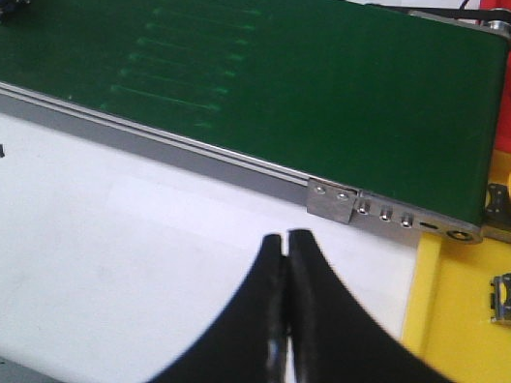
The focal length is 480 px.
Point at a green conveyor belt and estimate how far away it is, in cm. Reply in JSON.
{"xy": [371, 98], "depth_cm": 33.5}
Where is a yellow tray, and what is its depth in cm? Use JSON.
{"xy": [448, 330], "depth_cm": 33.3}
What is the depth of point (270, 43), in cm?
35.7
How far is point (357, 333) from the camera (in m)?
0.072
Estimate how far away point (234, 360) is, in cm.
6.6
